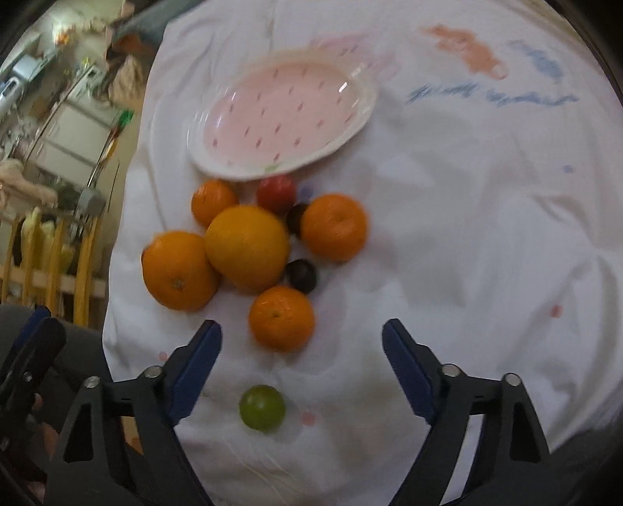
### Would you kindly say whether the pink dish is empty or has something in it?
It is empty.

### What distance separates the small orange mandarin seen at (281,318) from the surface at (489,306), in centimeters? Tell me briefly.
Looks like 12.8 cm.

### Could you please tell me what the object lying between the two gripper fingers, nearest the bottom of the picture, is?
It is a small, round green fruit.

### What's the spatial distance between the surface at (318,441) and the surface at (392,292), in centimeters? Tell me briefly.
approx 11.0 cm

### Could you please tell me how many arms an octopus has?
An octopus has eight arms.

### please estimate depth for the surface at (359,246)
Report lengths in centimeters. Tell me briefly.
15.0 cm or so.

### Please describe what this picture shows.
A gripper with two dark fingers is held over a white cloth where several orange fruits, a few smaller round items in red, dark and green, and a pink dish are laid out, with a cluttered room visible at the left.

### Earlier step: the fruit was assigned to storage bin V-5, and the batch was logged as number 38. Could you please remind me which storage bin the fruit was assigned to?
The fruit was assigned to storage bin V-5.

